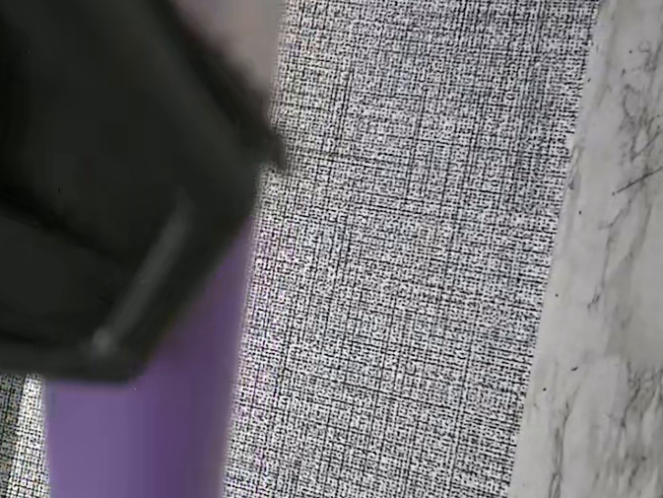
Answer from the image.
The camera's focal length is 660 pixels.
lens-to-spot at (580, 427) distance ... 49.2 centimeters
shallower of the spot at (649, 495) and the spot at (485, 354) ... the spot at (649, 495)
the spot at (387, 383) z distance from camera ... 62.5 centimeters
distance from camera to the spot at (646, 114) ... 50.4 centimeters
